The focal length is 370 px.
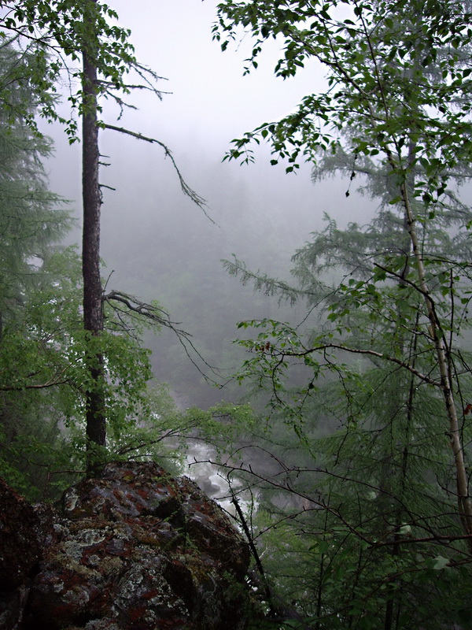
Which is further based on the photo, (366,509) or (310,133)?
(366,509)

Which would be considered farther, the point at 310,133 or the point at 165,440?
the point at 165,440

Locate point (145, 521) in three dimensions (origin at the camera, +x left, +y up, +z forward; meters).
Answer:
(0.87, -2.00, 3.58)

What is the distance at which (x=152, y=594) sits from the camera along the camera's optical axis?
8.79 feet

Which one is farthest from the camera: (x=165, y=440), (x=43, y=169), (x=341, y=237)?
(x=165, y=440)

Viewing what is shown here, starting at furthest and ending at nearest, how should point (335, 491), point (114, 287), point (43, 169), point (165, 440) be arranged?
point (114, 287) → point (165, 440) → point (43, 169) → point (335, 491)

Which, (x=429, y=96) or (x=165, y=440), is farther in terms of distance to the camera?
(x=165, y=440)

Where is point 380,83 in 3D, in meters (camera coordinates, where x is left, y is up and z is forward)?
(-0.91, 1.45, 2.32)

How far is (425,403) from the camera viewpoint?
4355 millimetres

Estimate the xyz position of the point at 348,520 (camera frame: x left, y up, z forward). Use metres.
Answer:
(-1.31, -2.39, 4.30)

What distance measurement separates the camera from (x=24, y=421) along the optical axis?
9.09 meters

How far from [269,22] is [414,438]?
5249 mm

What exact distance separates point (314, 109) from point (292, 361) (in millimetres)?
32857

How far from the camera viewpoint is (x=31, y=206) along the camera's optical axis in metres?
12.1

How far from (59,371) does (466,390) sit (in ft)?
21.4

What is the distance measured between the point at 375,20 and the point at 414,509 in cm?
437

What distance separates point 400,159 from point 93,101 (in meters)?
4.21

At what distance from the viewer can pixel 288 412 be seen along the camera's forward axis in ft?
12.1

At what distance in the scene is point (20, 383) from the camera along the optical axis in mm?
3955

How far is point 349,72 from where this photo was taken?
101 inches

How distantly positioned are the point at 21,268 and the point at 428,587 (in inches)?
513

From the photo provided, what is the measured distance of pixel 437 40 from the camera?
2695 mm

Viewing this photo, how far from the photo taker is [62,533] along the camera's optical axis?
3059mm
